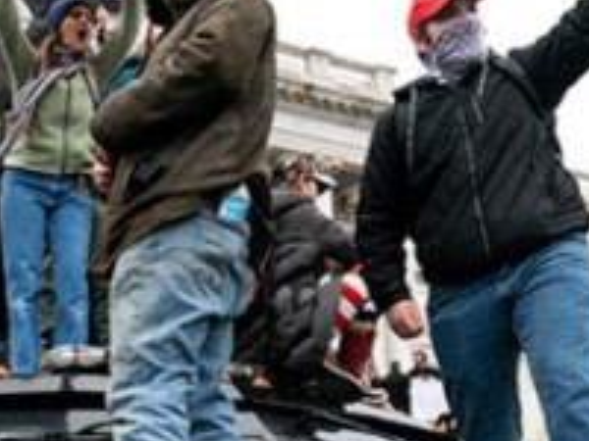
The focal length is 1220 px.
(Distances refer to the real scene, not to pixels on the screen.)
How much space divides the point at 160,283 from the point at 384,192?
1110 mm

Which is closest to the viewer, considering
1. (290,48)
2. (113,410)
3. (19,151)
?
(113,410)

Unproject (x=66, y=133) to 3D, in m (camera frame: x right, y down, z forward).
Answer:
(-1.10, -0.42, 5.79)

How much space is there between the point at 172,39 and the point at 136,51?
111 inches

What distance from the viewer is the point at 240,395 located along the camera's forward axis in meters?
4.20

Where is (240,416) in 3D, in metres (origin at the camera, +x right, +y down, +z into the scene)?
(-0.19, 0.65, 4.12)

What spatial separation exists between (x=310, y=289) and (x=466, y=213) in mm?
1951

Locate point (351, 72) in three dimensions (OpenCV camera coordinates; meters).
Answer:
(1.87, -5.00, 41.40)

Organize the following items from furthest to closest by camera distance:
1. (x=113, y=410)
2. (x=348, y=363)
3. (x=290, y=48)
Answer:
(x=290, y=48) > (x=348, y=363) > (x=113, y=410)

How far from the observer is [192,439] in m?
3.42

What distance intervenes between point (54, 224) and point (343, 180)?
108 ft

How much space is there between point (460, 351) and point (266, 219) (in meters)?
0.72

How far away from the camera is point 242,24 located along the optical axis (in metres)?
3.46

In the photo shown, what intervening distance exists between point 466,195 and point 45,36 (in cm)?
296

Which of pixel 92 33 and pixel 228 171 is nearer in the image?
pixel 228 171

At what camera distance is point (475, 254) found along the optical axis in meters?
3.90

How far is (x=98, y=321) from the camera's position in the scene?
20.1 ft

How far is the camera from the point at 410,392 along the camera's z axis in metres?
11.0

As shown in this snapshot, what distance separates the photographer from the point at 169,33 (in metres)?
3.66

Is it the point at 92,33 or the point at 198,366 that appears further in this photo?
the point at 92,33

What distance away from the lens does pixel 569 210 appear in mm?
3889

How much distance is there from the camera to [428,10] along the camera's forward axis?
4.10 meters

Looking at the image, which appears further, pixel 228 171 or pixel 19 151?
pixel 19 151
